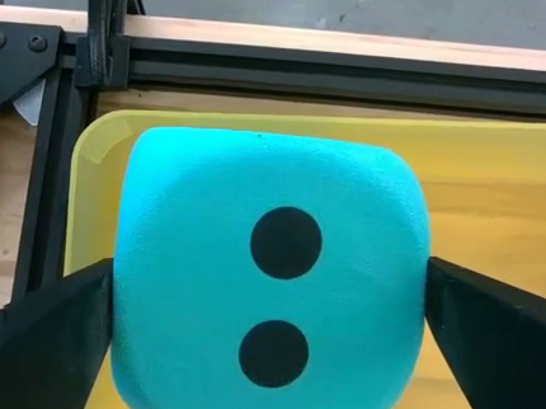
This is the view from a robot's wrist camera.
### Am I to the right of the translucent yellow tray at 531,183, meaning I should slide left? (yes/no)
no

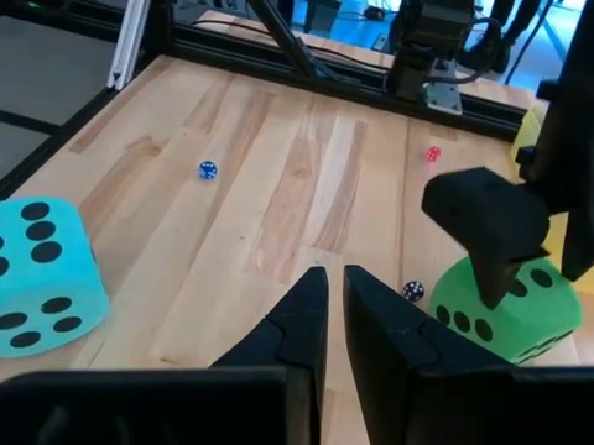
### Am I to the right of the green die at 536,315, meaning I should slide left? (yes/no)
no

